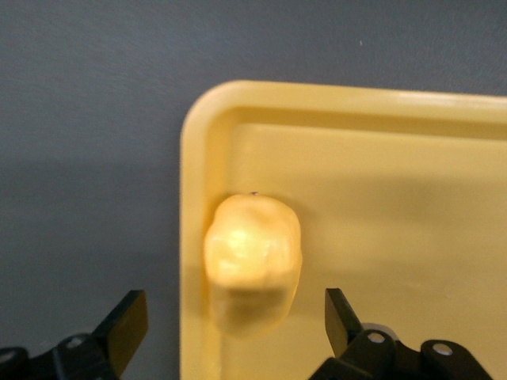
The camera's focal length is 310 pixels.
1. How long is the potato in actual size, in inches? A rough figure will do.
3 inches.
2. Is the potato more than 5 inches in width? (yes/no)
No.
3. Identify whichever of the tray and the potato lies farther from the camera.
The tray.
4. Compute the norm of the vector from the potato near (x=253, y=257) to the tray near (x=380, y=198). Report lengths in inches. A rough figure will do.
4 inches.
